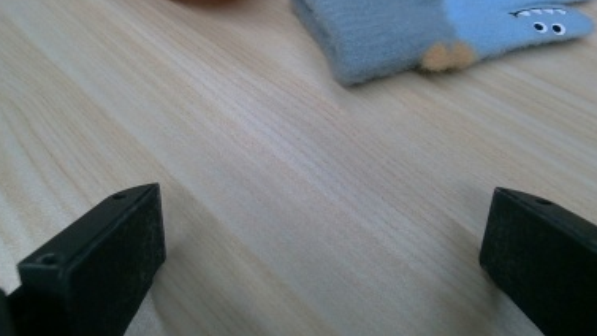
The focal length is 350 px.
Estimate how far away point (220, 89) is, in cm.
12.5
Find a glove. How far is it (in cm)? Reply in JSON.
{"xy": [390, 27], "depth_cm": 12.3}
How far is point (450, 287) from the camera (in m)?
0.09
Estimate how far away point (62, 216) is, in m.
0.10
